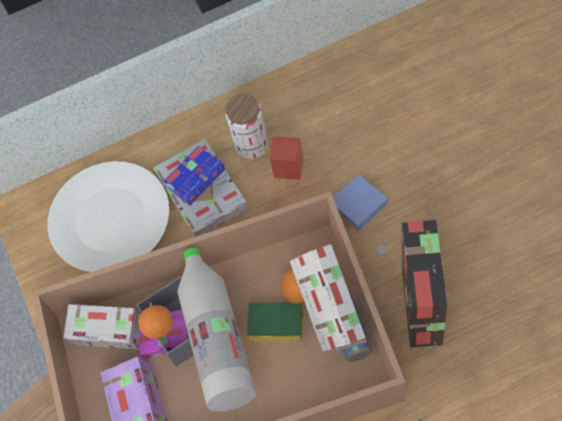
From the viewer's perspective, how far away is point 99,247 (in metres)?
1.992

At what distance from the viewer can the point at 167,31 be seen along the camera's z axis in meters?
3.144

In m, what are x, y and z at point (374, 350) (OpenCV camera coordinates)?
(0.177, 0.265, 1.829)

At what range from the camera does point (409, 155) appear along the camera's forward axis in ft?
6.601

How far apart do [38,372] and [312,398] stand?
44.58 inches

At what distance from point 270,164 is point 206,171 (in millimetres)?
132

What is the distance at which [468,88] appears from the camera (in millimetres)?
2070

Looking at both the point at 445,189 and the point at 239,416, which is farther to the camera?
the point at 445,189

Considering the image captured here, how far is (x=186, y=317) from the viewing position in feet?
5.733

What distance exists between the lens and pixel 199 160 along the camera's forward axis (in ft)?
6.449

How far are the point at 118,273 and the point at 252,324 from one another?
10.80 inches

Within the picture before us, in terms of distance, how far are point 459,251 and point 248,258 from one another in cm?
42.0

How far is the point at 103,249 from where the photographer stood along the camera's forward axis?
1990mm

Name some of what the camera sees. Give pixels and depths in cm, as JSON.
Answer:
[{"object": "bottle", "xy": [214, 336], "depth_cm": 169.7}, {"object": "sponge", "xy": [275, 322], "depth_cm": 183.7}]

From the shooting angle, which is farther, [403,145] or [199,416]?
[403,145]

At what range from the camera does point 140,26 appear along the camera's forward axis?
3.165m

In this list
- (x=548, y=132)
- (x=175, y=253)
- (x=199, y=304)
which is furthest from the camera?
(x=548, y=132)

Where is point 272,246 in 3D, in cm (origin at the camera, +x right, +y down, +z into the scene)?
(-1.7, 7.2, 195.1)
